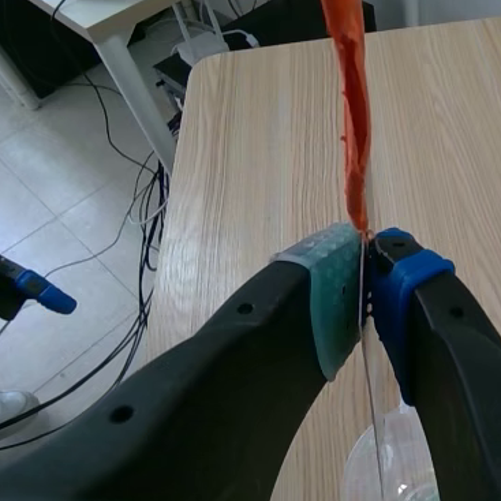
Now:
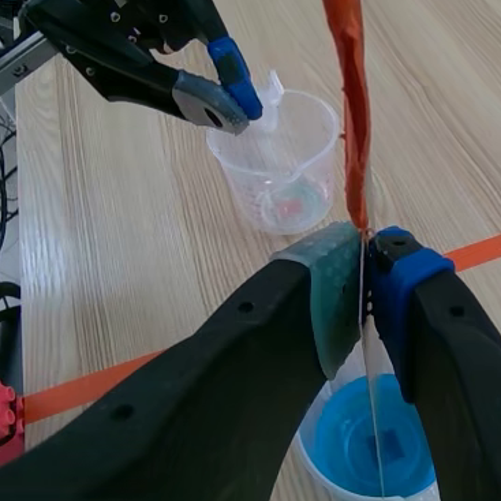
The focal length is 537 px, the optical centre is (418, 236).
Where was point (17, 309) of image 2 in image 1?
hidden
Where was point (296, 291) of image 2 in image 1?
on the gripper
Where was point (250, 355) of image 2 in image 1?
on the gripper
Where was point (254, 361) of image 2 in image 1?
on the gripper
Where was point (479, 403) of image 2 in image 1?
on the gripper
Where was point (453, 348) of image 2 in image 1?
on the gripper
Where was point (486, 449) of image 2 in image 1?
on the gripper
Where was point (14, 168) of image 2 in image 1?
hidden
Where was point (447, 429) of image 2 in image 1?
on the gripper
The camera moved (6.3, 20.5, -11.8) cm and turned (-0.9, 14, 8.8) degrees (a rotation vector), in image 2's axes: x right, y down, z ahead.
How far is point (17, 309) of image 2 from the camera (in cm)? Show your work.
Same point in image 1: hidden, so can't triangulate
Depth by eye ≈ 62.4 cm
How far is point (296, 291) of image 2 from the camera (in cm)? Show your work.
Same point in image 1: it moves with the camera, so can't triangulate
Depth by eye ≈ 9.4 cm
